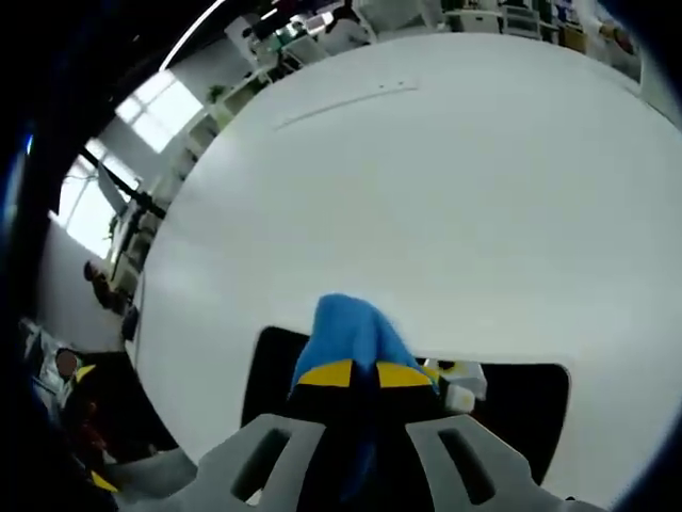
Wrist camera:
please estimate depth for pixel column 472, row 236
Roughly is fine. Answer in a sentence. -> It's about 14 cm away.
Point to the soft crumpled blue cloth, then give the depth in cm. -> column 350, row 326, 12 cm
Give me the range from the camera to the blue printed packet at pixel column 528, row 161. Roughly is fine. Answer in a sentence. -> I can't find the blue printed packet in this picture.
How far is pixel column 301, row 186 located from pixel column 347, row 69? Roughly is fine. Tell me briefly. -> About 47 cm apart.
